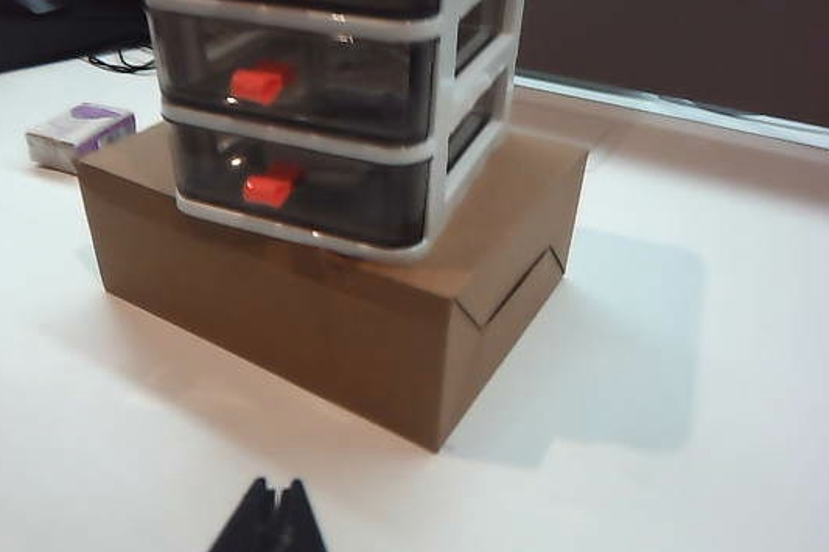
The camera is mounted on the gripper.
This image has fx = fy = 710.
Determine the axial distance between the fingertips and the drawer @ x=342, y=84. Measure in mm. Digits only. 200
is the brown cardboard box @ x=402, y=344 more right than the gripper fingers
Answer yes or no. Yes
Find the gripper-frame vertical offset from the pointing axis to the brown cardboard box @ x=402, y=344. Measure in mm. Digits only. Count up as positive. -122
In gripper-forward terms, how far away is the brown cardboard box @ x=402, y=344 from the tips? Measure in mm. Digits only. 178
